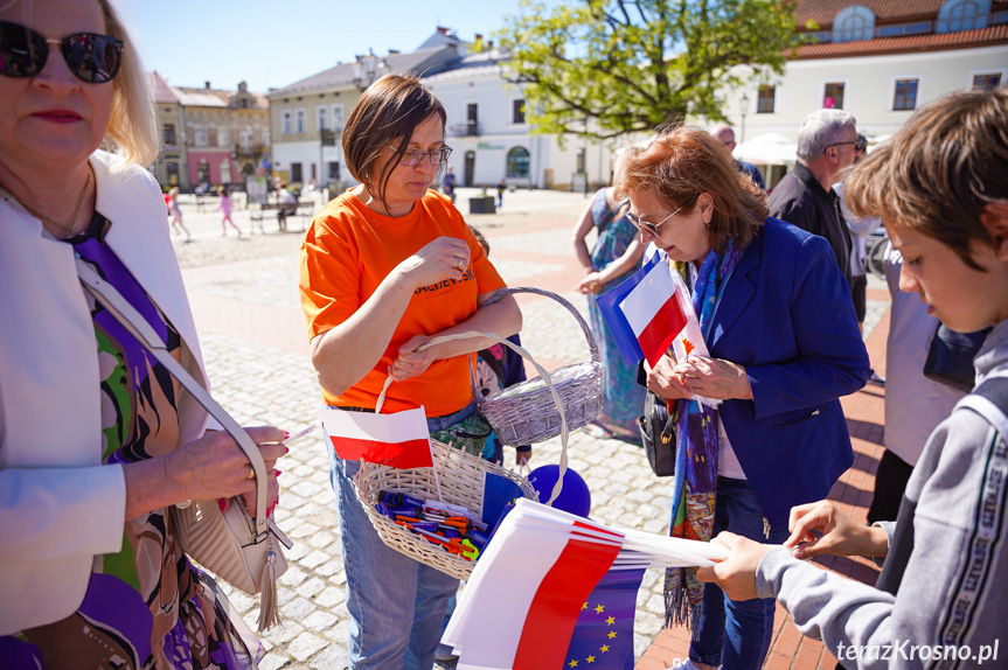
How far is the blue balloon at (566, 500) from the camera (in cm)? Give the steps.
Opposite edges: (527, 477), (590, 498)
Physical size: about 19.5 cm
Apparent size = sqrt((590 - 527)^2 + (498 - 477)^2) = 66 px
Focal length: about 630 px
Depth = focal length * physical size / apparent size = 630 * 19.5 / 66 = 186.1 cm
